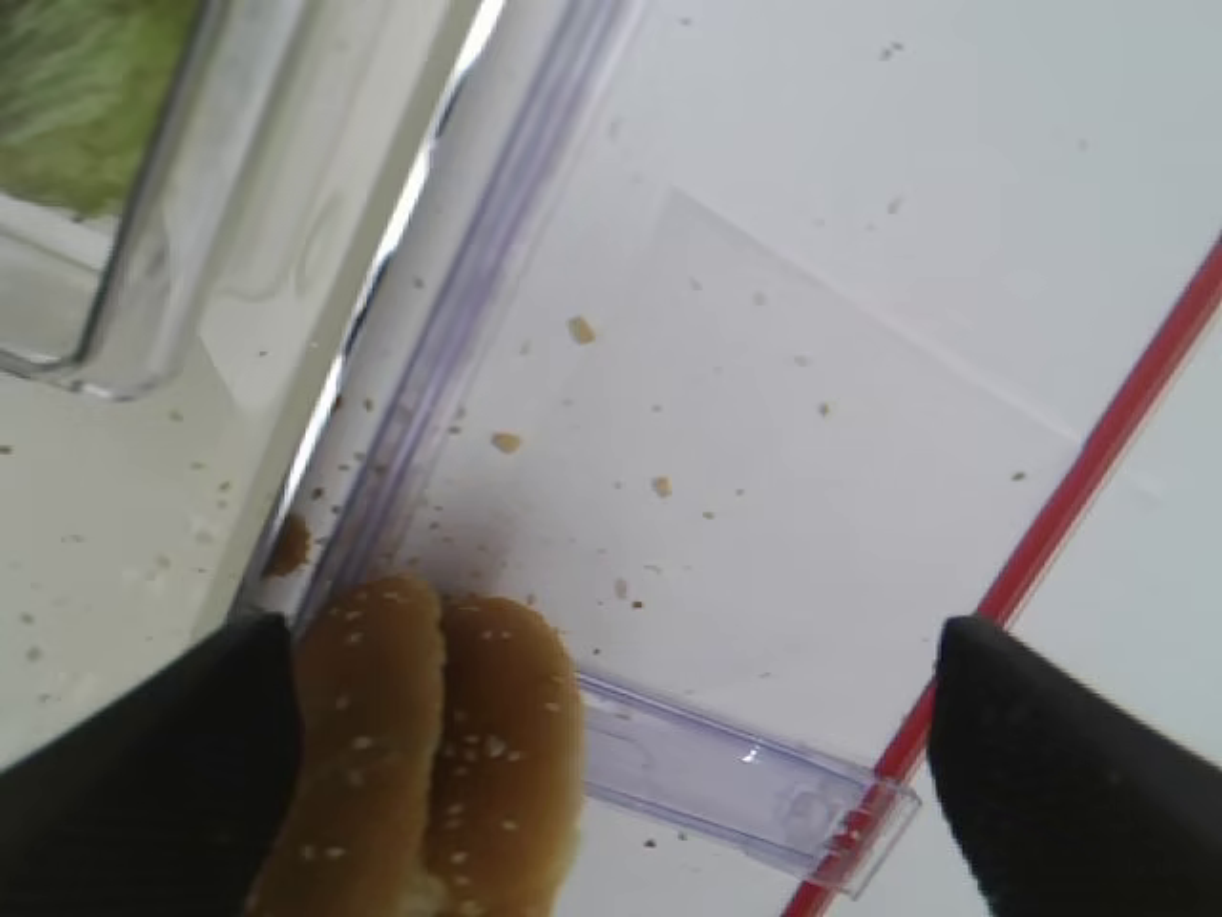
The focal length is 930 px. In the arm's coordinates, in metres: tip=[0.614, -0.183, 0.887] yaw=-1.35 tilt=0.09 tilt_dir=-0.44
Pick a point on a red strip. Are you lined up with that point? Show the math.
Red strip: at (1180, 329)
Where the gripper would land: (586, 421)
Error right in the image ~ 0.151 m
Error up in the image ~ 0.021 m
Image right, in the arm's axes = (cos(yaw), sin(yaw)) = (cos(-1.35), sin(-1.35)) = (0.219, -0.976)
Image up, in the arm's axes = (-sin(yaw), cos(yaw)) = (0.976, 0.219)
Move = error right * image right + error up * image up = 0.151 * (0.219, -0.976) + 0.021 * (0.976, 0.219) = (0.054, -0.143) m
Goal = tip + move = (0.614, -0.183) + (0.054, -0.143) = (0.668, -0.326) m
Length of the move = sqrt(0.054**2 + (-0.143)**2) = 0.153 m
Lined up (within 0.02 m)? 0.153 >= 0.02, so no
